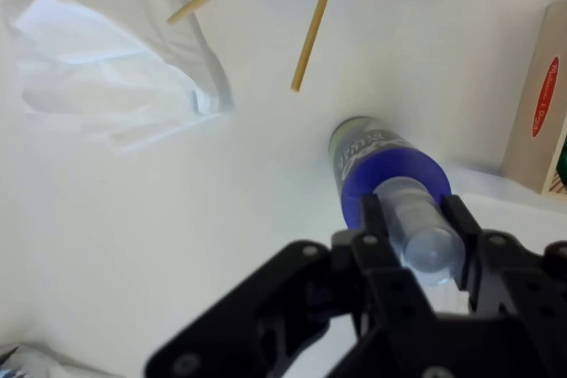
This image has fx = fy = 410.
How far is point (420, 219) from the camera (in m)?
0.153
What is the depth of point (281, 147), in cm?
33.3
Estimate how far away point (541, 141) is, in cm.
30.4
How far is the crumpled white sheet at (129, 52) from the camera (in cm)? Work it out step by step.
Actual size: about 13.6 cm
Endpoints: (22, 89), (199, 28)
Size in pixels = sqrt((199 - 22)^2 + (89 - 28)^2) = 187 px
Distance from the camera = focal length * actual size / size in pixels = 410 * 13.6 / 187 = 29.8 cm
